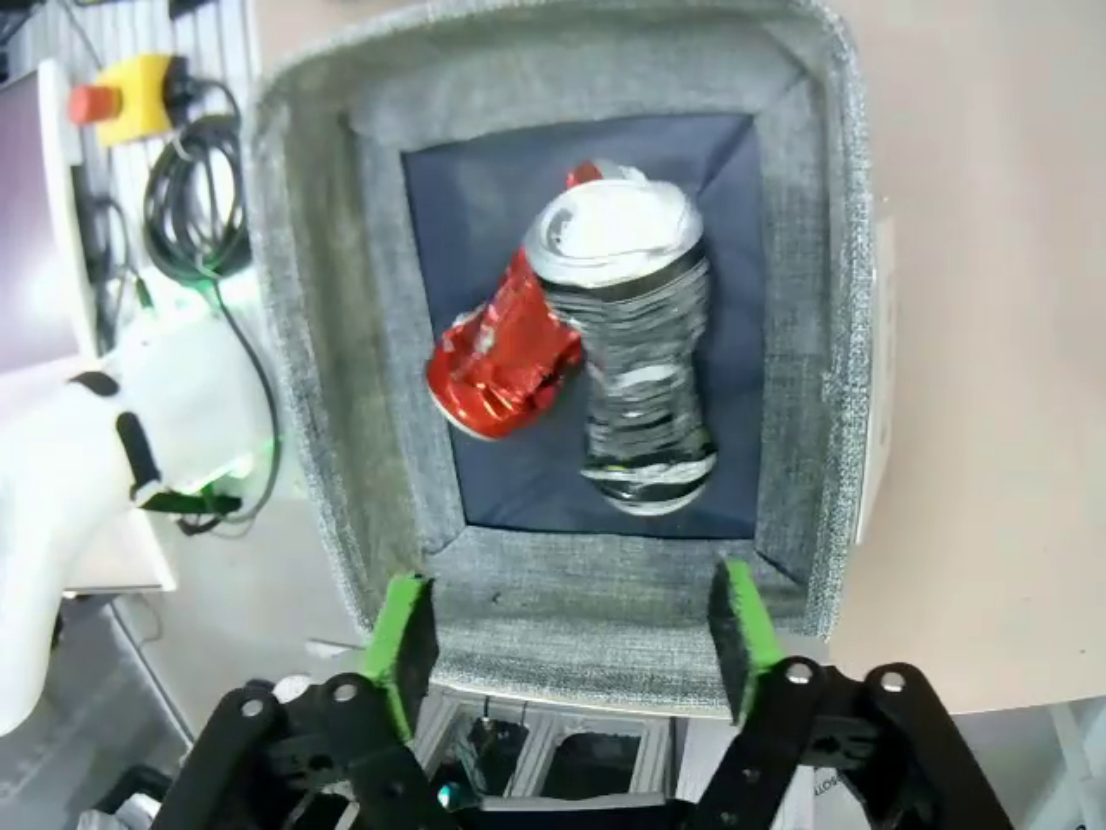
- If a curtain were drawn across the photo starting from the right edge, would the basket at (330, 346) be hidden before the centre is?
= no
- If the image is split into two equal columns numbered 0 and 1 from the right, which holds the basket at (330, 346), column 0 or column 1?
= column 1
